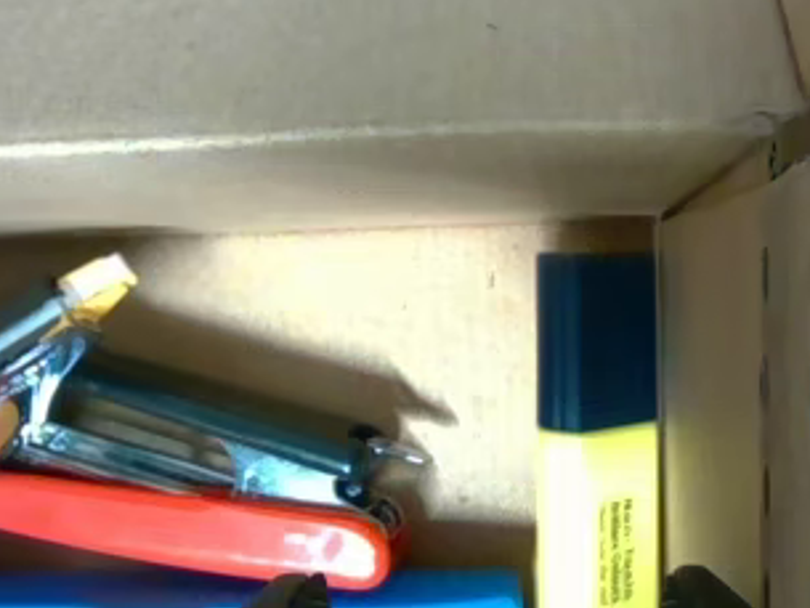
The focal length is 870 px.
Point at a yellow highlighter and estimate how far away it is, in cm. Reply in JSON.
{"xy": [598, 561], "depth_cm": 16.5}
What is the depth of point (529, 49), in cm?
8.9
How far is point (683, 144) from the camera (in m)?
0.090
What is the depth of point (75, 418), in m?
0.175
